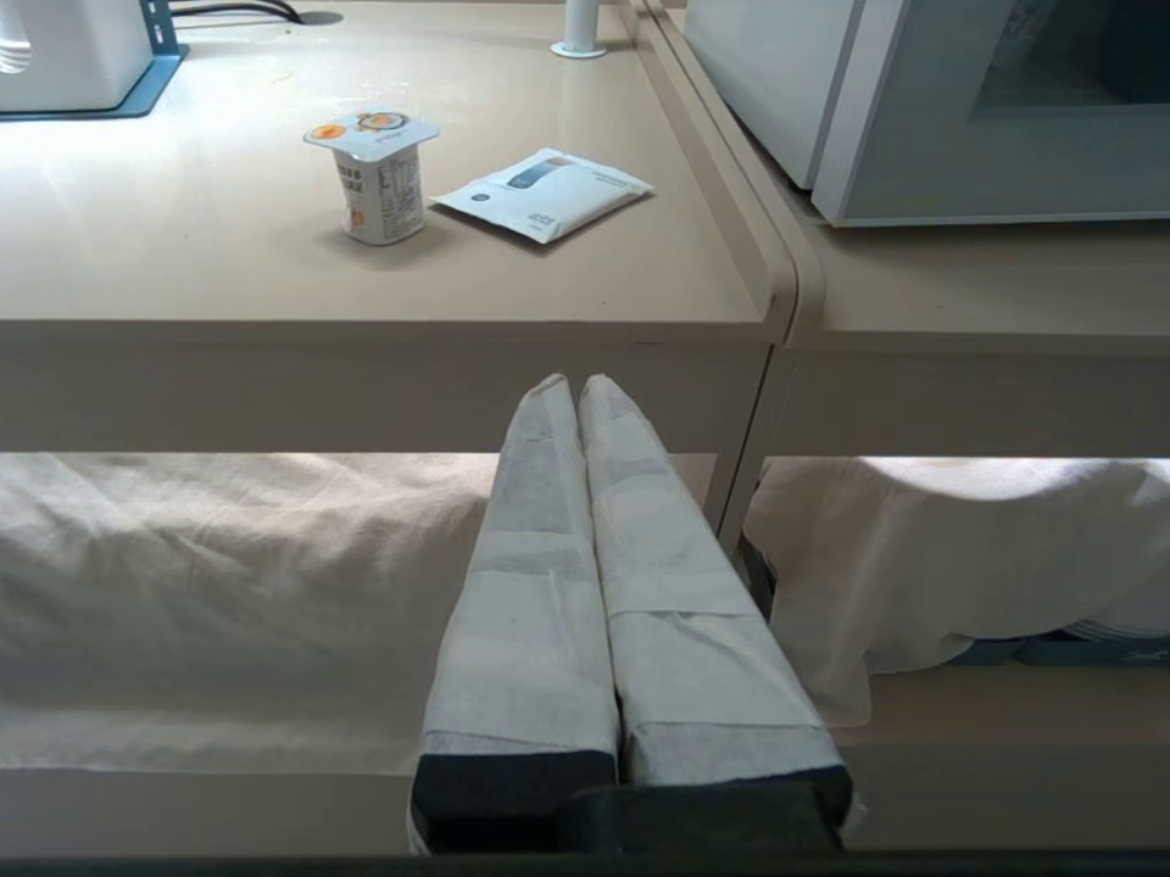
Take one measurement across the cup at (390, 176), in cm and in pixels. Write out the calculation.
Real size: about 7.8 cm
Edge pixels: (360, 111), (416, 233)
Apparent size = sqrt((416 - 360)^2 + (233 - 111)^2) = 134 px
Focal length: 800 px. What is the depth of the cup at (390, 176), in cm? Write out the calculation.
Depth = focal length * real size / apparent size = 800 * 7.8 / 134 = 46.6 cm
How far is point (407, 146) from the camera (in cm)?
45.2
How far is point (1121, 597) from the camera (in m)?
0.750
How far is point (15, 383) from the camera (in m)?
0.446
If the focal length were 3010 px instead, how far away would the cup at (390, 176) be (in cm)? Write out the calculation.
Depth = focal length * real size / apparent size = 3010 * 7.8 / 134 = 175.2 cm
